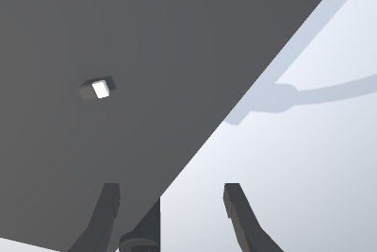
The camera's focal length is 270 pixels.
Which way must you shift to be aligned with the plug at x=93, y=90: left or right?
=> left
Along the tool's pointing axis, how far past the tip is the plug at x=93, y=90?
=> 22.4 centimetres
